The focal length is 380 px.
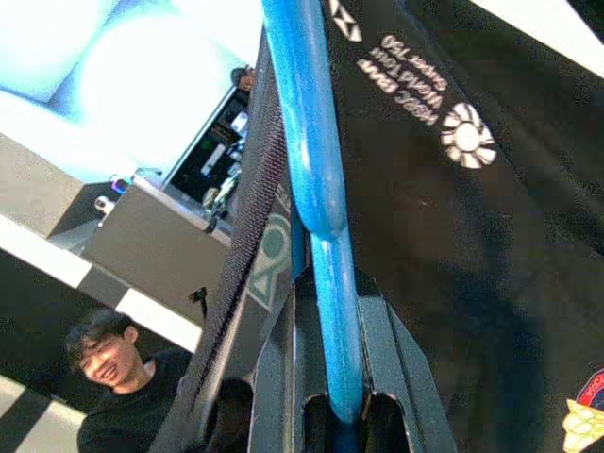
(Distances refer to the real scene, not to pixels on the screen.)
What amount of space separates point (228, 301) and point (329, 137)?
5.1 centimetres

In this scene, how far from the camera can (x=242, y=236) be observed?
9.4 cm

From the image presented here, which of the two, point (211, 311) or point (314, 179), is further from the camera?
point (211, 311)

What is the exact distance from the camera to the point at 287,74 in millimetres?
60

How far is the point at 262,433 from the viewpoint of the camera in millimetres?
61

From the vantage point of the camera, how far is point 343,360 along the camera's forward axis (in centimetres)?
6.5

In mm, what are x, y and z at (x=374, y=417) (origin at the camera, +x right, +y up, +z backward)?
(13, -34, -66)

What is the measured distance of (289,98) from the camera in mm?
60

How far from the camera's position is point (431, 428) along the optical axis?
0.061m

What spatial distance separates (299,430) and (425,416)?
0.021m

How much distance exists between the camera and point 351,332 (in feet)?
0.213

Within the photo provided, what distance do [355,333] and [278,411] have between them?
0.059 feet

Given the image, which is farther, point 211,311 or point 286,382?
point 211,311

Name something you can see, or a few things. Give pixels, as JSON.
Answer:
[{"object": "person", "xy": [109, 377]}]

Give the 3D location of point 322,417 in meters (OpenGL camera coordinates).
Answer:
(0.003, -0.034, -0.065)

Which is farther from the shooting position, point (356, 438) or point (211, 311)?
point (211, 311)

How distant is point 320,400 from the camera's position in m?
0.065
